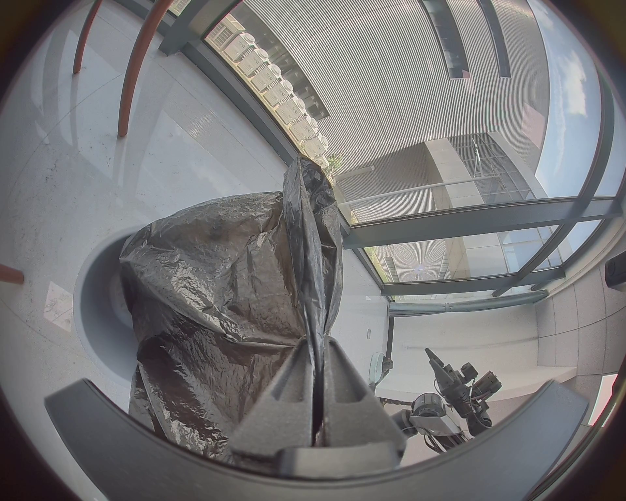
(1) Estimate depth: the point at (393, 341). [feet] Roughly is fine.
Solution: It's roughly 9 ft from the lens.
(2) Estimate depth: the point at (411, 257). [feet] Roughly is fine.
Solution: It's roughly 5 ft from the lens.
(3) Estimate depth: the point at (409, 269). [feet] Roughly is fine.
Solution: It's roughly 6 ft from the lens.
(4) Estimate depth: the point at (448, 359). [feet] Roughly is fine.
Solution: It's roughly 7 ft from the lens.
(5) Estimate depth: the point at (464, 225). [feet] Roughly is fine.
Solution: It's roughly 3 ft from the lens.
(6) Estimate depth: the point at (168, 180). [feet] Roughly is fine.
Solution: It's roughly 1 ft from the lens.
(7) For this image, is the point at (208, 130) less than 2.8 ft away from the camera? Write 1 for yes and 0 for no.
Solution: 1
